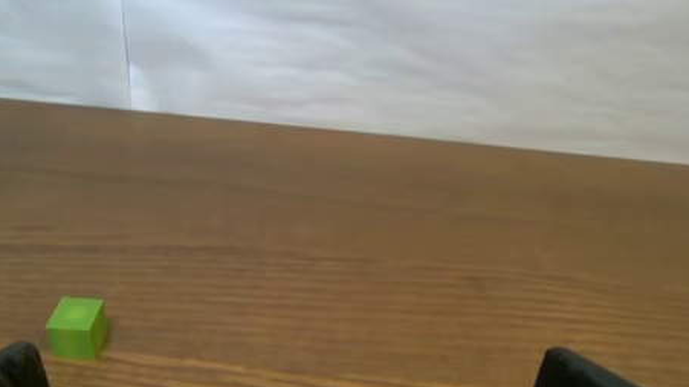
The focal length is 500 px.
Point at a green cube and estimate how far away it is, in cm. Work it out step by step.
Position in the image: (78, 328)
Endpoints: (77, 297), (77, 358)
Span in pixels = 358 - 297 = 61 px
Real span ~ 3.8 cm
Distance from the camera = focal length * real span / span in pixels = 500 * 3.8 / 61 = 31.1 cm
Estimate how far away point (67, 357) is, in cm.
30.5
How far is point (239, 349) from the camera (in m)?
0.322
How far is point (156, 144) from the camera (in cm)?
56.5
